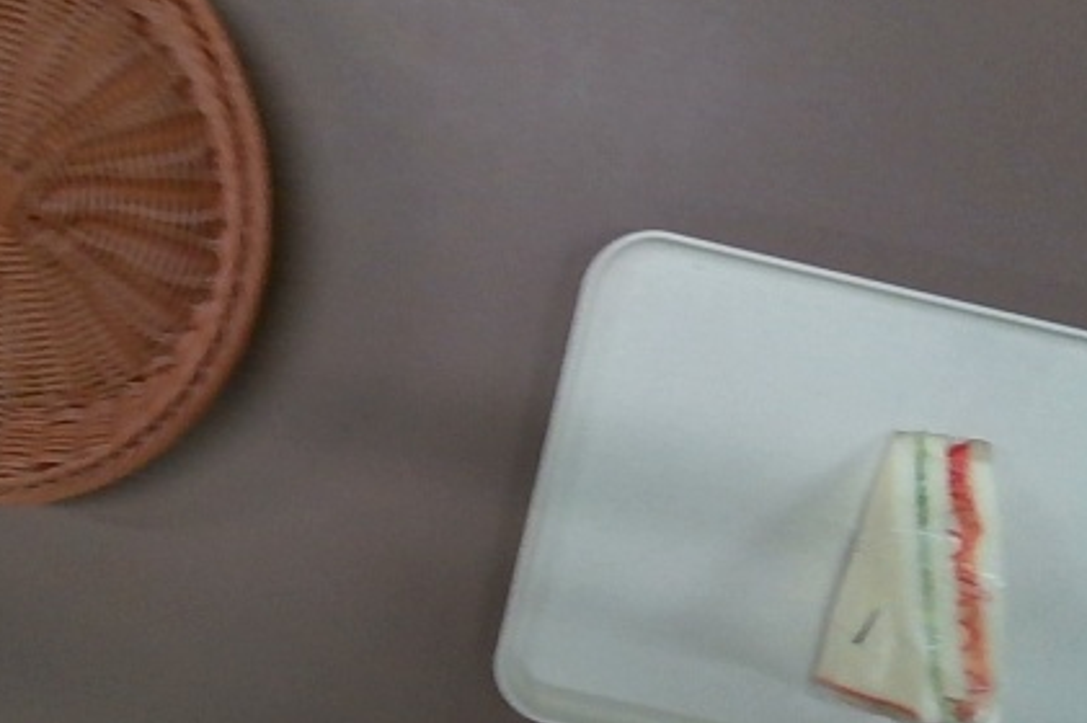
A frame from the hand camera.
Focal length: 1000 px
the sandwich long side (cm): 14.2
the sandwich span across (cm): 7.6
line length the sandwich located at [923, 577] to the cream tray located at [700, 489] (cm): 11.6
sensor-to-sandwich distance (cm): 48.9
